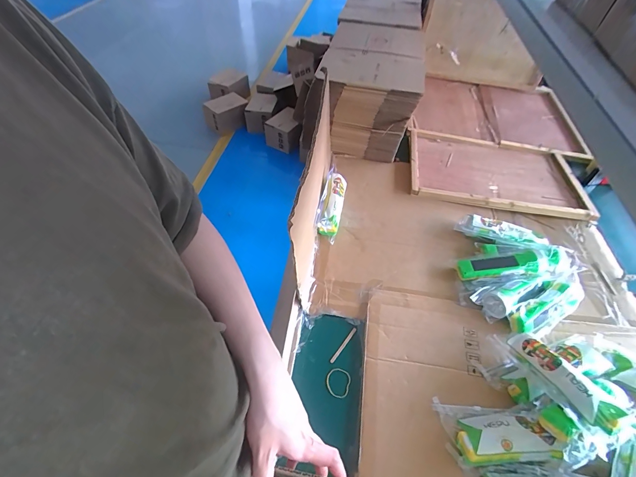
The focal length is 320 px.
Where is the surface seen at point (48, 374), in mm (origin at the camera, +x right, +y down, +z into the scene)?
(-127, 64, 151)

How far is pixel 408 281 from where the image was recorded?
69.4cm

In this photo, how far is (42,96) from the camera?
0.626 ft

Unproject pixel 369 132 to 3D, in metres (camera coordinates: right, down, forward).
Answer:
(0.144, -0.297, 0.897)

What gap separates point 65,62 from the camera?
21.2 cm

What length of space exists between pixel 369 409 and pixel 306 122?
721 millimetres

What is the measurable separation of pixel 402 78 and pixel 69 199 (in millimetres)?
925

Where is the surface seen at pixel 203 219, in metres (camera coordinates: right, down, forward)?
(-0.142, -0.023, 0.397)

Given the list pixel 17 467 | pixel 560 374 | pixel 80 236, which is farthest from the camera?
pixel 560 374

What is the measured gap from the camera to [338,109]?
2.873 ft

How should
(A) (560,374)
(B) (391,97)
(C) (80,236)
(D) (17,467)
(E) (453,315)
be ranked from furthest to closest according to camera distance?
(B) (391,97) → (E) (453,315) → (A) (560,374) → (C) (80,236) → (D) (17,467)

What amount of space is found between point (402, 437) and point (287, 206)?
1.739m

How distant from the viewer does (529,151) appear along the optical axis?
1002 millimetres

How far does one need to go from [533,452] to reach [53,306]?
62.1 centimetres

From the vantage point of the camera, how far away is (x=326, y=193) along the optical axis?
79.3 centimetres

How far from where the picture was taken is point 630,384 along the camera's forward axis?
561 millimetres

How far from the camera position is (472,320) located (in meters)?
0.642

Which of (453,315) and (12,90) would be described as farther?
(453,315)

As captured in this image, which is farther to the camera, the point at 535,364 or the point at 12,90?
the point at 535,364

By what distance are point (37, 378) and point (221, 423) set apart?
164mm

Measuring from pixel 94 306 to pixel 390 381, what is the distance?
0.521 metres

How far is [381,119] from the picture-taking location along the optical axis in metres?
0.869

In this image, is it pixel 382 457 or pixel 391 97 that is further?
pixel 391 97
